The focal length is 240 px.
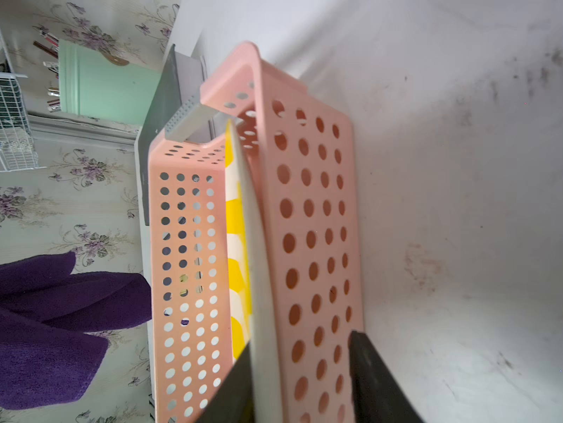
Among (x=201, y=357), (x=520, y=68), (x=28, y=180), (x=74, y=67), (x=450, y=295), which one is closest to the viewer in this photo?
(x=520, y=68)

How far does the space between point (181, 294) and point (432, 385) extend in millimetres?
242

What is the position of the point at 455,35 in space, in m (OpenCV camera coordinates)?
(0.089, -0.084, 0.112)

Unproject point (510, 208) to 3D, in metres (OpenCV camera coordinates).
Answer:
(0.103, -0.001, 0.096)

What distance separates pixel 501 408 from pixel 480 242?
0.07 metres

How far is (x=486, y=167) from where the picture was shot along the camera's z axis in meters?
0.10

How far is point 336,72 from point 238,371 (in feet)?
0.59

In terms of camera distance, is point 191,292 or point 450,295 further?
point 191,292

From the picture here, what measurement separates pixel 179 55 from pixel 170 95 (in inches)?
2.09

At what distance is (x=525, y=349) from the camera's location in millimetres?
94

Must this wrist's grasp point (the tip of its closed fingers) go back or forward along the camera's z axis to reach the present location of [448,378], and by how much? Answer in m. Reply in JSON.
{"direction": "forward", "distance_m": 0.023}

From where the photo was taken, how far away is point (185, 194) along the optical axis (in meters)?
0.28

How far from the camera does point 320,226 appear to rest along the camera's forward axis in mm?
126

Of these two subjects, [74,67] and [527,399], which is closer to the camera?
[527,399]

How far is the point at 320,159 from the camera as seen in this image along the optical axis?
0.430 feet

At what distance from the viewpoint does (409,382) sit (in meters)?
0.13

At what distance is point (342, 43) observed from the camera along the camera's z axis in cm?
16.7

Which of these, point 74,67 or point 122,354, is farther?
point 122,354

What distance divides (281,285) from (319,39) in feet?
0.58

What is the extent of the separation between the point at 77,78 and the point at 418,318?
55.7 cm

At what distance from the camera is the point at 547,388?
88 millimetres

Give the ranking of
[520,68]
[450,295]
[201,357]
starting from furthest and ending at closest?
[201,357]
[450,295]
[520,68]

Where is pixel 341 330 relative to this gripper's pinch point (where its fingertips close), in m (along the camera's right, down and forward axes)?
(0.024, 0.013, 0.038)

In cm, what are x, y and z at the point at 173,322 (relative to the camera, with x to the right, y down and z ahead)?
(-11.1, 10.9, 26.3)

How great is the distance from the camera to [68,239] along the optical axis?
0.72m

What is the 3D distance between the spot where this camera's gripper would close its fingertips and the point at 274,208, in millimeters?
54

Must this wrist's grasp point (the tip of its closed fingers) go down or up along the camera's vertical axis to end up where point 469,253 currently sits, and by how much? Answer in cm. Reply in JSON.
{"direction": "up", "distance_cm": 3.1}
